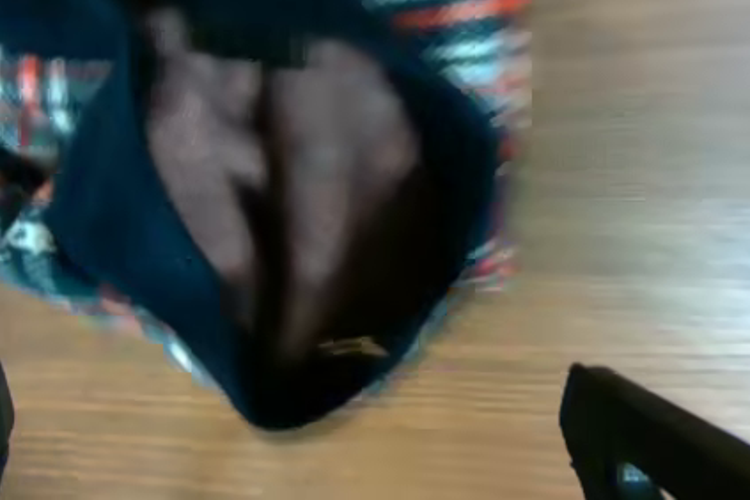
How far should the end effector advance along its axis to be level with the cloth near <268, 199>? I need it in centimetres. approximately 8.4 centimetres
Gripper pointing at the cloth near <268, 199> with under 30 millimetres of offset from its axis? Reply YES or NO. YES
